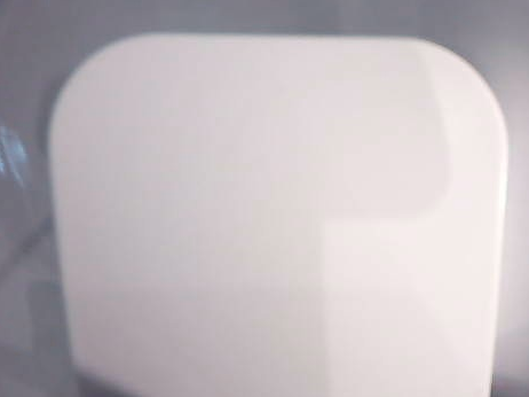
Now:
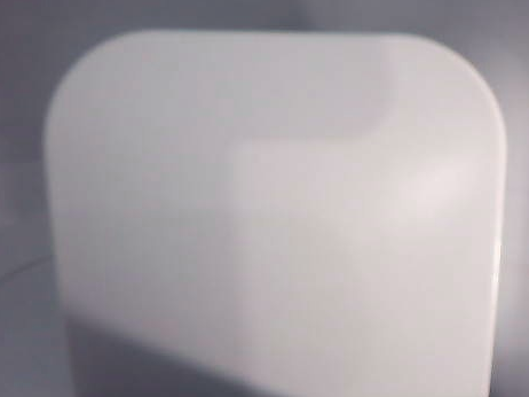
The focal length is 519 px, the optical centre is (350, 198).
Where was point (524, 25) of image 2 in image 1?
hidden
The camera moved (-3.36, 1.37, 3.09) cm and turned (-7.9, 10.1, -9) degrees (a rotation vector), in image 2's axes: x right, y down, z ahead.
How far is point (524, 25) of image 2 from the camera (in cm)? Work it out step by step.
Same point in image 1: hidden, so can't triangulate
Depth by eye: about 13.8 cm
